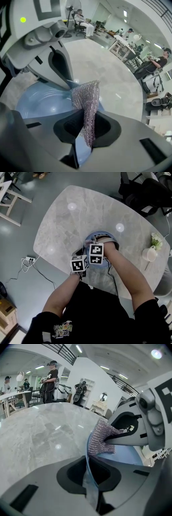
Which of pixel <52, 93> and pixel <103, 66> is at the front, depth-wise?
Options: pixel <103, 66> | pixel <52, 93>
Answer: pixel <52, 93>
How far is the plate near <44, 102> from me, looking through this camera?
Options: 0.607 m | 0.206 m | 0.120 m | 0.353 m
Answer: 0.120 m
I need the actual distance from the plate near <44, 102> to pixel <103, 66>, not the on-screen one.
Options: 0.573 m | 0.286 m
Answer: 0.286 m
